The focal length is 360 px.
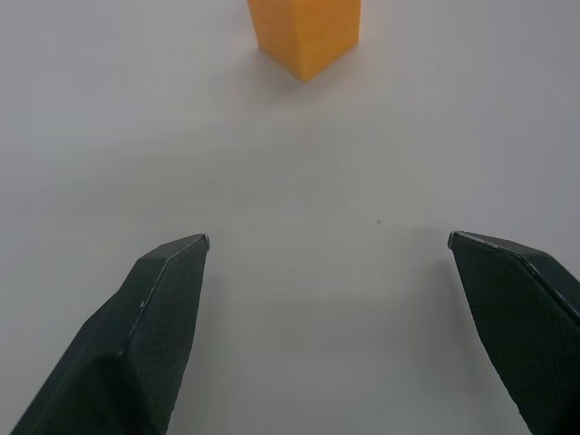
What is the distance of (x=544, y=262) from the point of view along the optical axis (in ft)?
0.227

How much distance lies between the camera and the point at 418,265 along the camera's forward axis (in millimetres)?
101

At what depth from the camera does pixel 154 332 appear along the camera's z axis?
0.211ft

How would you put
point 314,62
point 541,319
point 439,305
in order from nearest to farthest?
1. point 541,319
2. point 439,305
3. point 314,62

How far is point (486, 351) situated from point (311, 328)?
0.138 ft

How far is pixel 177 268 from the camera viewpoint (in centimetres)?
7.7

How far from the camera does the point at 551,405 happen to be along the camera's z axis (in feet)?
0.206

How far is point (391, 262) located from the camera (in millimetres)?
103

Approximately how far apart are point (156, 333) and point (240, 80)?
0.114 m

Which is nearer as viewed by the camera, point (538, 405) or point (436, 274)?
point (538, 405)

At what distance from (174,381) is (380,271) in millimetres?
60

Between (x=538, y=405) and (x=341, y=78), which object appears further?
(x=341, y=78)

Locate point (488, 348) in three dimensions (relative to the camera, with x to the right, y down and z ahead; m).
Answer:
(0.045, 0.029, 0.079)

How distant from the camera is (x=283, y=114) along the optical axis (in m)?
0.136

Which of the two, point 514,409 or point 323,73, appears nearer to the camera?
point 514,409

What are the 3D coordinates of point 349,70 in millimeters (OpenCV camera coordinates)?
(23, -59, 141)

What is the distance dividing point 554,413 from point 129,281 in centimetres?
8.0

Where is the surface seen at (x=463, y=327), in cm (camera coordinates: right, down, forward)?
(4.5, 2.8, 9.2)

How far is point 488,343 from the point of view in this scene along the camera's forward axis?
3.12 inches

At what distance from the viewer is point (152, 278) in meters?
0.067

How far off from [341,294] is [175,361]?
0.048 metres

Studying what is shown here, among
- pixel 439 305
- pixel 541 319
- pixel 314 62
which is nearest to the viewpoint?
pixel 541 319

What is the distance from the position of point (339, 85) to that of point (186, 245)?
0.090 metres
